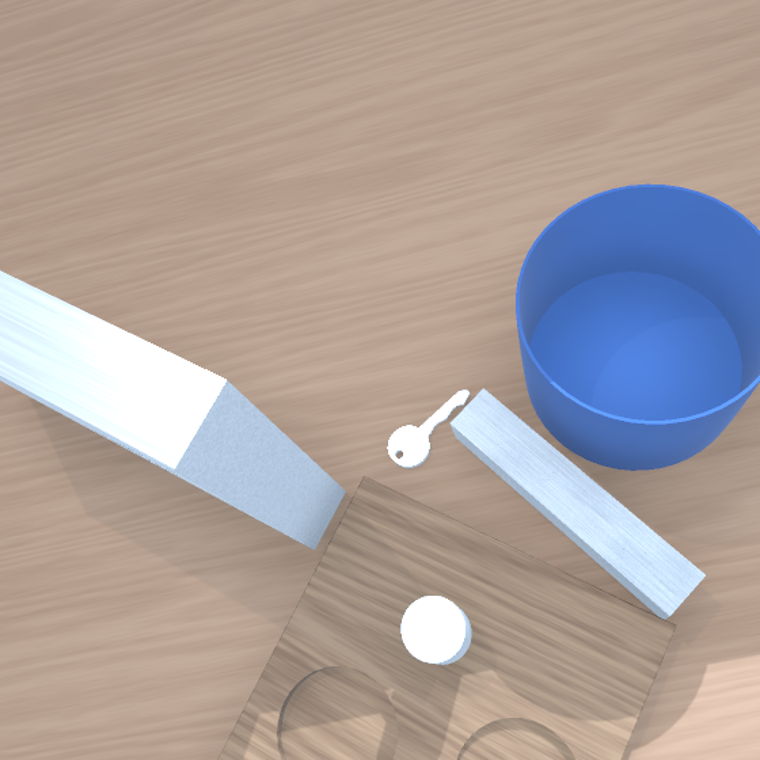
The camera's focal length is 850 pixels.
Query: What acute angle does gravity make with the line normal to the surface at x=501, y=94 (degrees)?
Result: 0
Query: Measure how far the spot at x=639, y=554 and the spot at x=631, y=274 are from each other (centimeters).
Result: 13
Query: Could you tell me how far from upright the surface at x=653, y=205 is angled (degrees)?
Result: 0
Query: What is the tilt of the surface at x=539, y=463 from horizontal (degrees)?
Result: 0
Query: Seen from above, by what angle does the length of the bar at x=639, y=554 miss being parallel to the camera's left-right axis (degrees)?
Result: 45
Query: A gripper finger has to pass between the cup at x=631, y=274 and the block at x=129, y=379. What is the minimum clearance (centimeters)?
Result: 9
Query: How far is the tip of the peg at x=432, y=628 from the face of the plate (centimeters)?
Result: 3
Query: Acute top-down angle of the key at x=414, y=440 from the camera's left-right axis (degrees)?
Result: 50
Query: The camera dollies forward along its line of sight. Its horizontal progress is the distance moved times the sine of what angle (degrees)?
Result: 22
